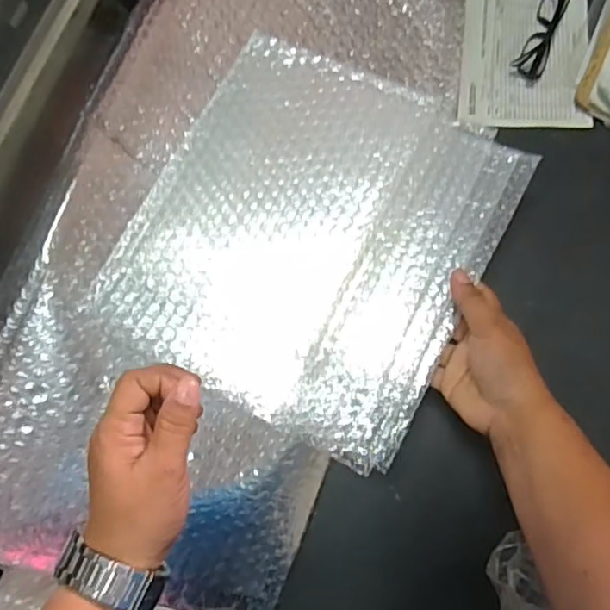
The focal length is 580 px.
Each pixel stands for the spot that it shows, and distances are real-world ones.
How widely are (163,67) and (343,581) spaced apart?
1.595 ft

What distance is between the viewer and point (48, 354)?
470mm

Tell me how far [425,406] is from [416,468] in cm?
5.7

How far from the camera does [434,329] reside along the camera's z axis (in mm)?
466

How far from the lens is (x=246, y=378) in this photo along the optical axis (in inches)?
18.39

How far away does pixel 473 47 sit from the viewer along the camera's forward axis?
58.7 centimetres

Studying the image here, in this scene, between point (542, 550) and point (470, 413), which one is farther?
point (470, 413)

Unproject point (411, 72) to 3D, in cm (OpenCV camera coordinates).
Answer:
(10.8, -23.6, 57.2)

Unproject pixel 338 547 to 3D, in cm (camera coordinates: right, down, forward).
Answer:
(3.1, 22.0, 53.3)

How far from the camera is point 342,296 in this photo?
46.7cm

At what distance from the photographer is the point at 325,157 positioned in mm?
484

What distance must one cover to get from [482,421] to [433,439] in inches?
5.14

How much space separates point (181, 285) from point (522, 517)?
30.5cm

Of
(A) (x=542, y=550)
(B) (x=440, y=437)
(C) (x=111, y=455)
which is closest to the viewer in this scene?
(C) (x=111, y=455)

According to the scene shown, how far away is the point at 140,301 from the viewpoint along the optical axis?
1.561 feet

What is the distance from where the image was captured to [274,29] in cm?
53.6

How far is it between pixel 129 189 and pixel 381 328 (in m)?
0.246

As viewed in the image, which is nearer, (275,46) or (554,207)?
(275,46)

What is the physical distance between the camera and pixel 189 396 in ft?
1.067

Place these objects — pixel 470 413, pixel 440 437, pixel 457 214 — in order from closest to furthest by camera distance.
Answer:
pixel 470 413 < pixel 457 214 < pixel 440 437

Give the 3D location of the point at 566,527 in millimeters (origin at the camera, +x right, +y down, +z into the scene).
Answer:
(151, 128, 332)

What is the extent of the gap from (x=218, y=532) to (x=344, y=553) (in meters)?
0.118
